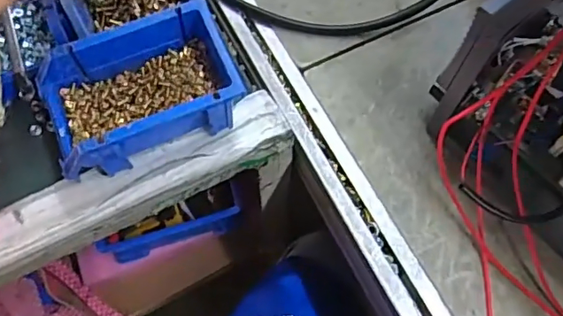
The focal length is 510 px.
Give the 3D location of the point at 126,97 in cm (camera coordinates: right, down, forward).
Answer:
(-14.2, -5.7, 46.2)

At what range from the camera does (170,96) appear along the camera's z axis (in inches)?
18.03

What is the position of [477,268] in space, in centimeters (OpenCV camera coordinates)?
(17.2, 9.4, 45.8)

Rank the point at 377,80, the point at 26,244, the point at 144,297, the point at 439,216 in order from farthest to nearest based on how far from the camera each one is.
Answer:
the point at 144,297 > the point at 377,80 > the point at 439,216 > the point at 26,244

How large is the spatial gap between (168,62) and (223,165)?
0.110 meters

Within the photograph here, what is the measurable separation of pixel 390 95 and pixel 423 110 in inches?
1.43

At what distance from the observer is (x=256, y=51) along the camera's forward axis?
1.763 ft

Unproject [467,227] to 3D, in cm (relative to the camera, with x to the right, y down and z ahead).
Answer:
(16.8, 6.0, 46.6)

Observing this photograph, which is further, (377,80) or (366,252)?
(377,80)

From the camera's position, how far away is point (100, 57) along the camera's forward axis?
1.450 ft

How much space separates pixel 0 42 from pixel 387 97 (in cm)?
38.3

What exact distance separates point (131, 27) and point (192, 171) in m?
0.137

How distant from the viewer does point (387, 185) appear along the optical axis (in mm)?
484

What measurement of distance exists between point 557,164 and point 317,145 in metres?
0.223

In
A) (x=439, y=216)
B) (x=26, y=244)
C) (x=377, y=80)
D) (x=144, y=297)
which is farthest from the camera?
(x=144, y=297)

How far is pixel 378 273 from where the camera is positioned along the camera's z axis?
1.500 ft

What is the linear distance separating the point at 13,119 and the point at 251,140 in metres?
0.223

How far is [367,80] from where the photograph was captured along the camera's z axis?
52.6cm

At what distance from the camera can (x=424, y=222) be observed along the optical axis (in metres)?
0.473

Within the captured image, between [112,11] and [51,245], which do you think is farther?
[112,11]

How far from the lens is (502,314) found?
442 millimetres

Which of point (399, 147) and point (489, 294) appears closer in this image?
point (489, 294)

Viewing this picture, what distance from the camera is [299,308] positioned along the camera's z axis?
585 mm
